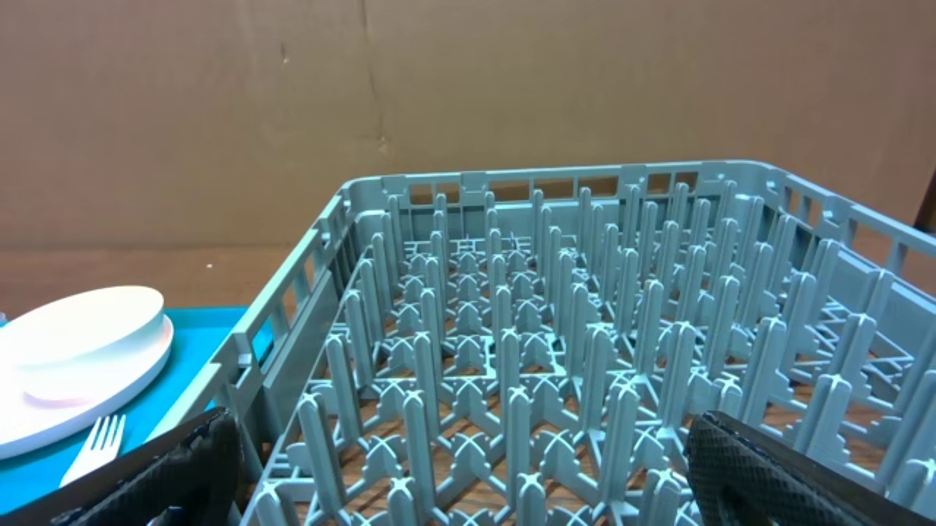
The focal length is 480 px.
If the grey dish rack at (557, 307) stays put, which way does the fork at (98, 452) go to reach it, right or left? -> right
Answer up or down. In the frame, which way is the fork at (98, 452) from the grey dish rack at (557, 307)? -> down
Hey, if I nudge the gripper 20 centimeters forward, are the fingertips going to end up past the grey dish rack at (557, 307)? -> no
